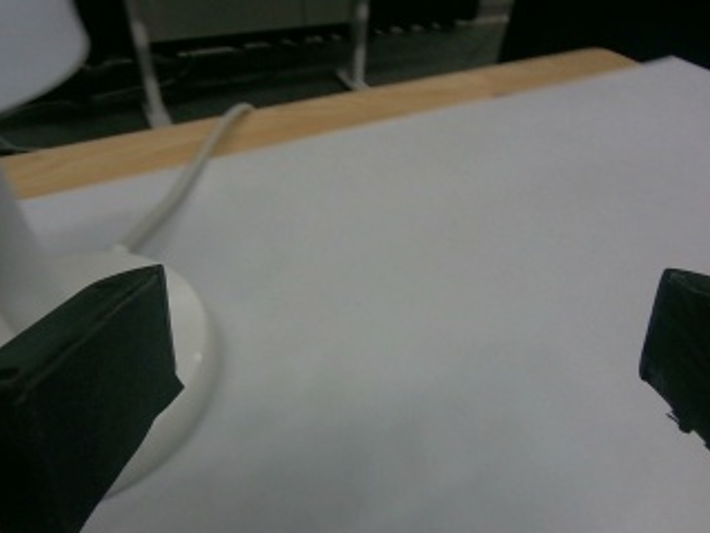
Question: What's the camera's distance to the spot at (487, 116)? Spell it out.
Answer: forty-three centimetres

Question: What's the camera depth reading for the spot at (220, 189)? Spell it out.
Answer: thirty-three centimetres

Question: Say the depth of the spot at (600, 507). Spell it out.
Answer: nineteen centimetres

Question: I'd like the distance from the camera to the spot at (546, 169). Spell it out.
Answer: thirty-seven centimetres

